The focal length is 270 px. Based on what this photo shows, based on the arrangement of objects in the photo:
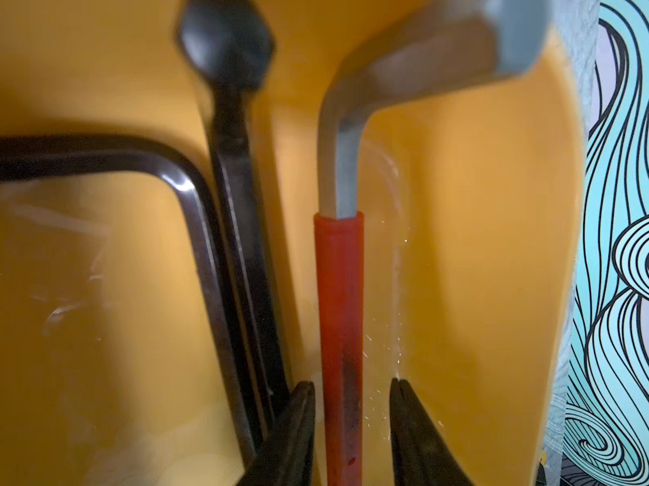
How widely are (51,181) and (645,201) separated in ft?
1.431

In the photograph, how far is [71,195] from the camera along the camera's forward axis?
0.068m

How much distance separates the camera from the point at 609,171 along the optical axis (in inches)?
10.50

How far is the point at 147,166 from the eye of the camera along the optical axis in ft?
0.240

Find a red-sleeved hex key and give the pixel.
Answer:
(339, 295)

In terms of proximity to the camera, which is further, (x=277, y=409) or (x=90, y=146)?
(x=277, y=409)

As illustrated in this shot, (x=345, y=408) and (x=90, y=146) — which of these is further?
(x=345, y=408)

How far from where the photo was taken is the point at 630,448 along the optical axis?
351 mm

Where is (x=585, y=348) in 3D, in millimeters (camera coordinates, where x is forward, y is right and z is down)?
(346, 357, 135)

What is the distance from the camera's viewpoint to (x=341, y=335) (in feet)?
0.275

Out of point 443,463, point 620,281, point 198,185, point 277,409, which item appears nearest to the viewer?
point 443,463

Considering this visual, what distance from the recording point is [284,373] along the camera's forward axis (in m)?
0.107

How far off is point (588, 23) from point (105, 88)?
318mm

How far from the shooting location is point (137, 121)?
0.231 feet

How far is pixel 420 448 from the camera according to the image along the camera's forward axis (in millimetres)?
65

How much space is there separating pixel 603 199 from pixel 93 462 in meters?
0.438

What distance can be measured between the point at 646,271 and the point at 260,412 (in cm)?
41.7

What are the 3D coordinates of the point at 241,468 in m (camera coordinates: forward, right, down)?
(0.114, -0.033, 0.085)
